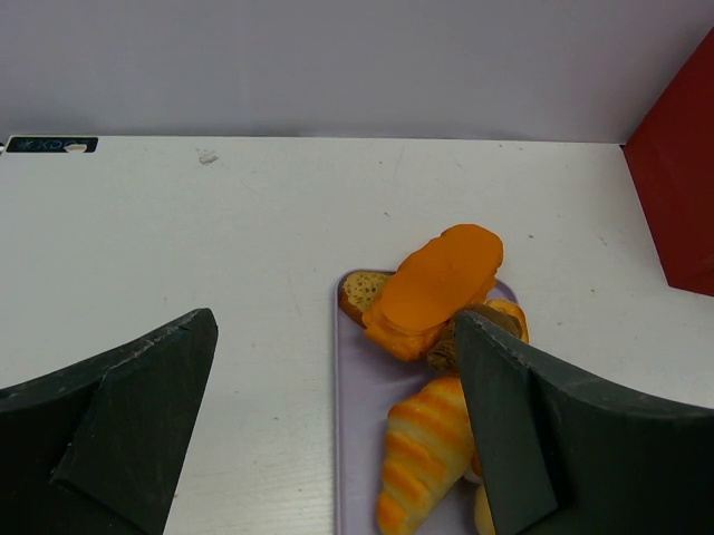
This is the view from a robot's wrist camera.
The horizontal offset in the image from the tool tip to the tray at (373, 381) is 30 millimeters right.
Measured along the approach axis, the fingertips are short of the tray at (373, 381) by 115 millimeters.
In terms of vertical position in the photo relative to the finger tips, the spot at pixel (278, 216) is further up.
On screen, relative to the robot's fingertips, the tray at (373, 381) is lower.
